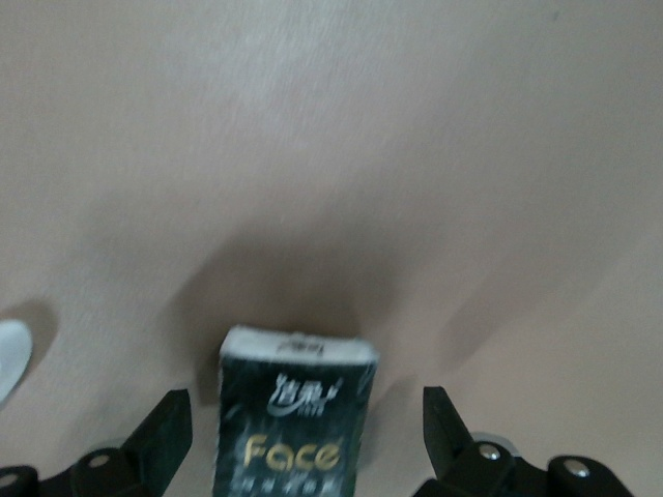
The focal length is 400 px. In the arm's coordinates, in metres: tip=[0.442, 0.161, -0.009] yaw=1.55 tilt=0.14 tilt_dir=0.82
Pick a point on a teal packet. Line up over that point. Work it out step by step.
Teal packet: at (295, 388)
Spot straight below the gripper: (307, 395)
Offset right in the image ≈ -0.004 m
Offset up in the image ≈ 0.021 m
Image right, in the arm's axes = (cos(yaw), sin(yaw)) = (cos(1.55), sin(1.55)) = (0.021, 1.000)
Image up, in the arm's axes = (-sin(yaw), cos(yaw)) = (-1.000, 0.021)
Move = offset right × image right + offset up × image up = -0.004 × (0.021, 1.000) + 0.021 × (-1.000, 0.021) = (-0.021, -0.004) m
New position = tip + move = (0.442, 0.161) + (-0.021, -0.004) = (0.421, 0.157) m
Length of the move = √((-0.021)² + (-0.004)²) = 0.021 m
Lined up before moving (within 0.02 m)? 0.021 ≥ 0.02, so no
